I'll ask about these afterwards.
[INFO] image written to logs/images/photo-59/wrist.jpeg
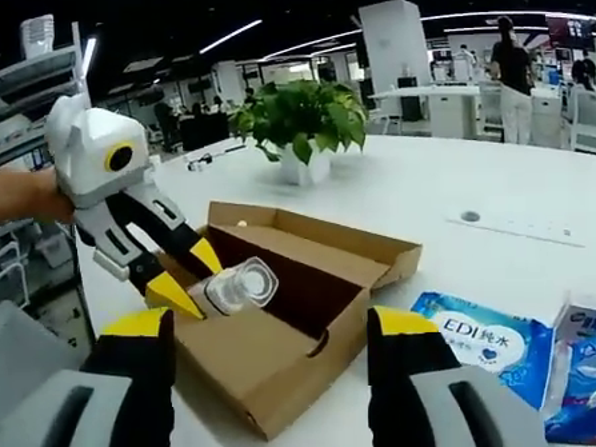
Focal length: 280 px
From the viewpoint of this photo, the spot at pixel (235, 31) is 4.53 m away.
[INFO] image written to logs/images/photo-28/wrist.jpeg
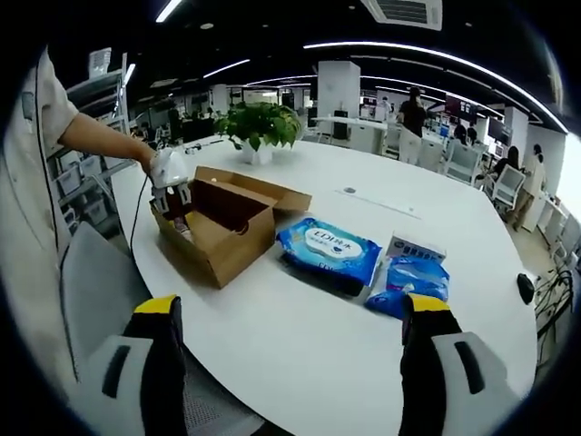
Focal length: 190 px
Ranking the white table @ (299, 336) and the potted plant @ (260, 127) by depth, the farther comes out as the potted plant.
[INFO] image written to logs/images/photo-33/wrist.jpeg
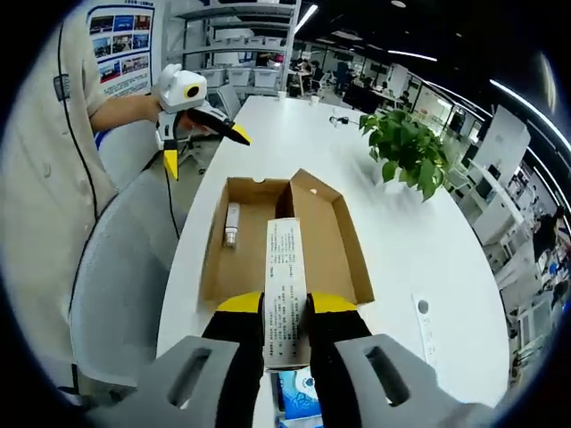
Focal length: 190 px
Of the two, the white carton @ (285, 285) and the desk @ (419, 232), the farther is the desk.
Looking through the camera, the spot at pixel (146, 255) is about 0.32 m away.
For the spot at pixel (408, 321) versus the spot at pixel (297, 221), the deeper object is the spot at pixel (408, 321).
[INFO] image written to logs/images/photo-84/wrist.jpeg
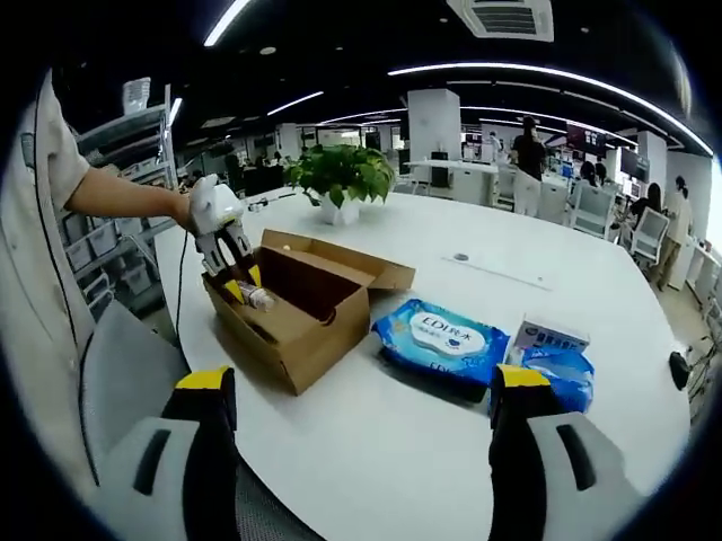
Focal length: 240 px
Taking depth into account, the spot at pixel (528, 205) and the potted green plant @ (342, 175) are 2.47 m apart.
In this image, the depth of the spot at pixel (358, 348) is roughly 0.34 m.
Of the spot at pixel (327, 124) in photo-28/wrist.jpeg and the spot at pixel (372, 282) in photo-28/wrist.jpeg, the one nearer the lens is the spot at pixel (372, 282) in photo-28/wrist.jpeg.
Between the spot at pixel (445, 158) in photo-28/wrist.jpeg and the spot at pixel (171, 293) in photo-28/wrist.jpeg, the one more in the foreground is the spot at pixel (171, 293) in photo-28/wrist.jpeg.
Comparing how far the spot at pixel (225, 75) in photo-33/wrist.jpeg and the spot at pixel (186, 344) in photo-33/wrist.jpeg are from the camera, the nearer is the spot at pixel (186, 344) in photo-33/wrist.jpeg.
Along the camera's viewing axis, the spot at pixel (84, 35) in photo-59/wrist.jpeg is 2.47 m out.
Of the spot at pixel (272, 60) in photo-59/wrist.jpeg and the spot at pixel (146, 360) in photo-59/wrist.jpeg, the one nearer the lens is the spot at pixel (146, 360) in photo-59/wrist.jpeg.
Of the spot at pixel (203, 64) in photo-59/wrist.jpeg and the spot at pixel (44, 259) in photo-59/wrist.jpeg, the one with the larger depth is the spot at pixel (203, 64) in photo-59/wrist.jpeg.
